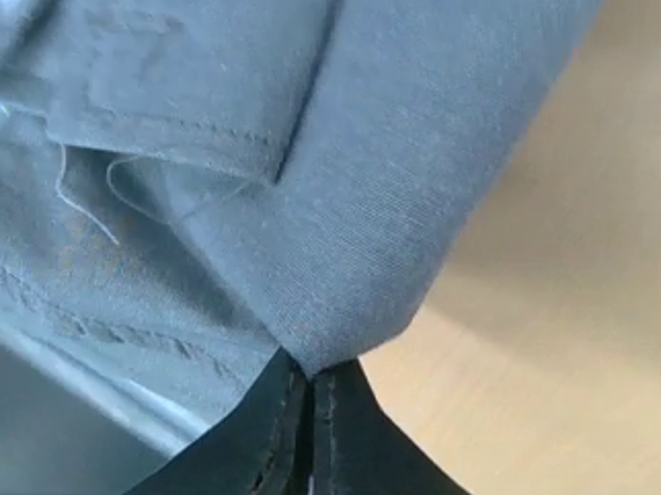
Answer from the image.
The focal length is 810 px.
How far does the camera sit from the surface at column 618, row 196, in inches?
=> 7.7 inches.
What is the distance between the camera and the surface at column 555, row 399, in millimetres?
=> 251 millimetres.
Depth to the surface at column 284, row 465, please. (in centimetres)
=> 8.9 centimetres.
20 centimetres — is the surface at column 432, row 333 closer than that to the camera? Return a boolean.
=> False
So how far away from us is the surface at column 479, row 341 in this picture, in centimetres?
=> 25.0 centimetres.
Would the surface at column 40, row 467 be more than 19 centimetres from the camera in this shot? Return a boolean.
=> True
